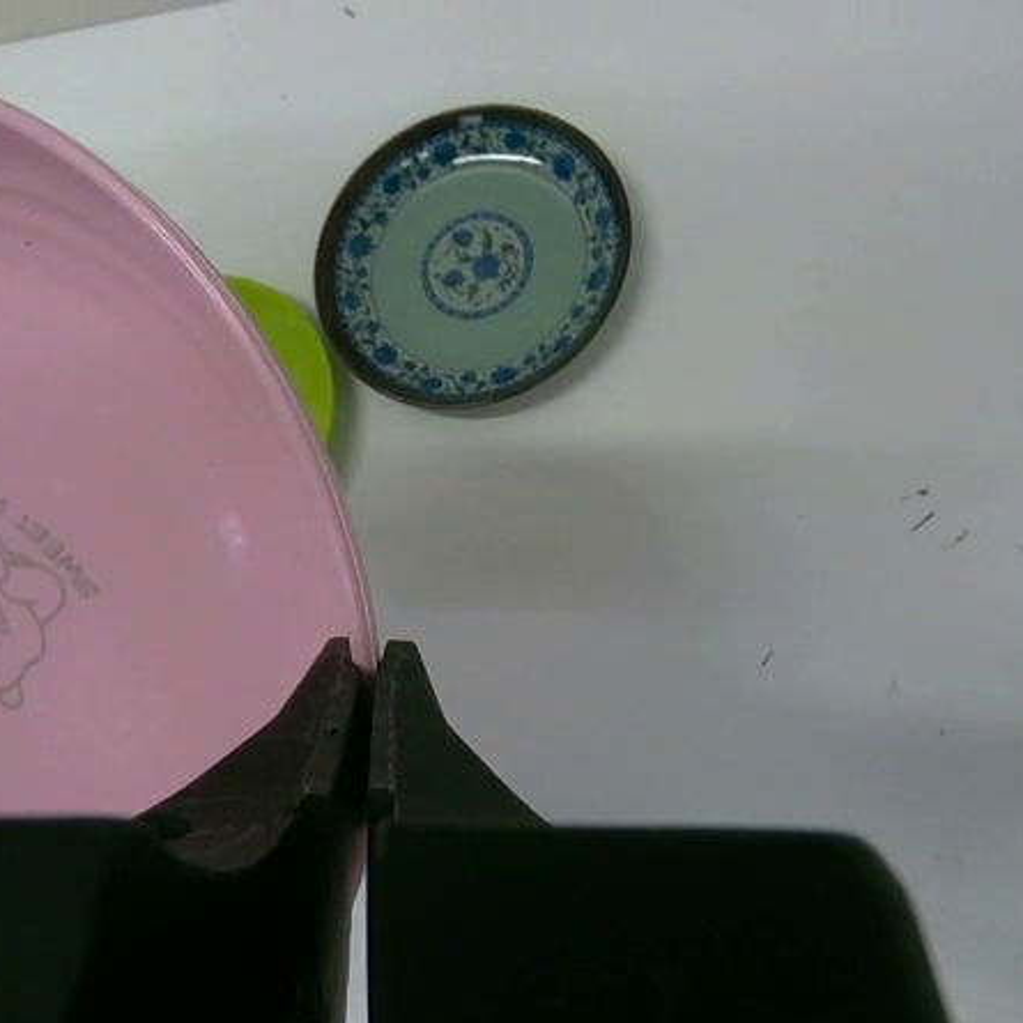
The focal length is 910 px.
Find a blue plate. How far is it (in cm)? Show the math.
Pixel: (477, 242)
Endpoints: (356, 372), (589, 140)
Span in pixels = √((589 - 356)² + (372 - 140)²) = 329 px
Real span ≈ 15.0 cm
Distance = focal length × real span / span in pixels = 910 × 15.0 / 329 = 41.5 cm
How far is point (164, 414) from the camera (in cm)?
15.5
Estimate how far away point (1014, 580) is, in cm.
34.0
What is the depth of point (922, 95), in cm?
38.2
